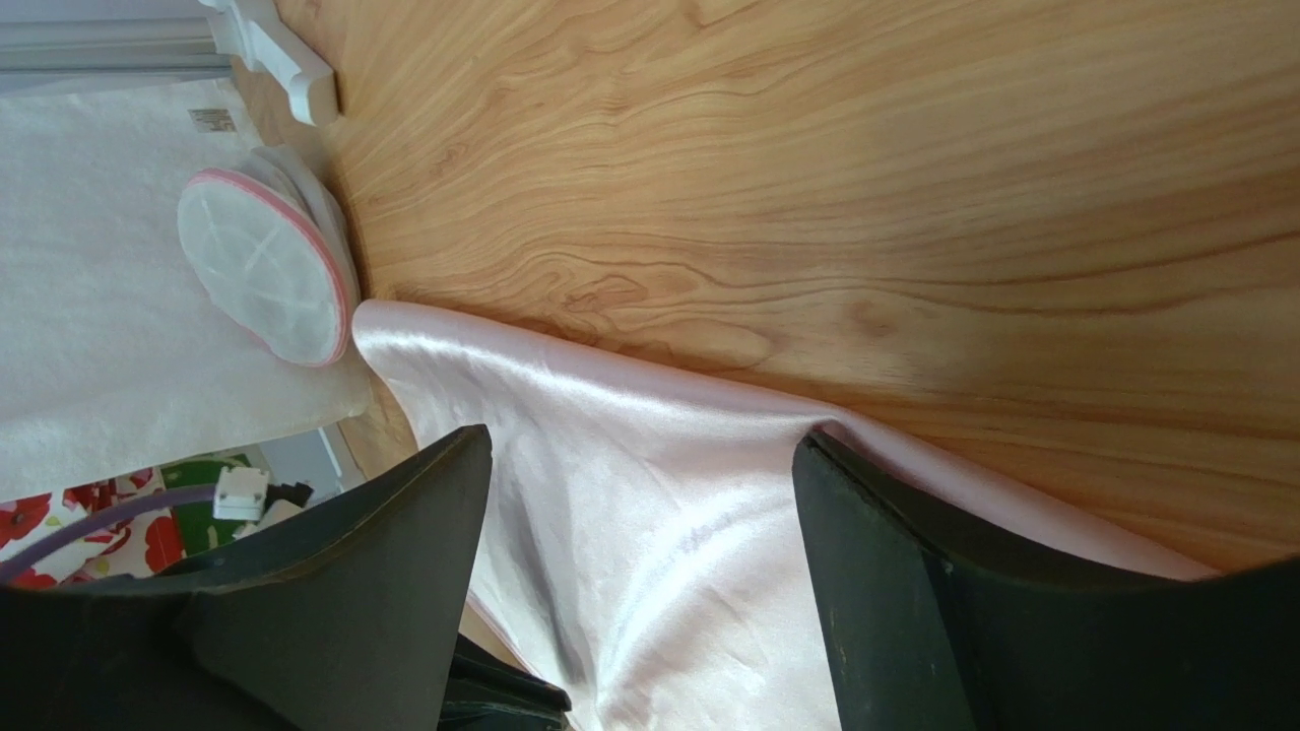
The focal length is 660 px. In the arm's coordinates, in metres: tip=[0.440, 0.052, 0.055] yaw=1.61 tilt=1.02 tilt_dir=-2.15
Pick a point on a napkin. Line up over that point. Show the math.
Napkin: pixel (687, 580)
Spot straight below the gripper: (739, 402)
Offset right in the picture ≈ -0.030 m
Offset up in the picture ≈ -0.079 m
Picture right, in the arm's axes = (cos(yaw), sin(yaw)) = (cos(1.61), sin(1.61)) = (-0.039, 0.999)
Picture up, in the arm's axes = (-sin(yaw), cos(yaw)) = (-0.999, -0.039)
Move = offset right × picture right + offset up × picture up = -0.030 × (-0.039, 0.999) + (-0.079) × (-0.999, -0.039) = (0.080, -0.027) m
New position = tip + move = (0.440, 0.052) + (0.080, -0.027) = (0.520, 0.025) m
Length of the move = √(0.080² + (-0.027)²) = 0.084 m
Already lined up (within 0.02 m)? 0.084 ≥ 0.02, so no
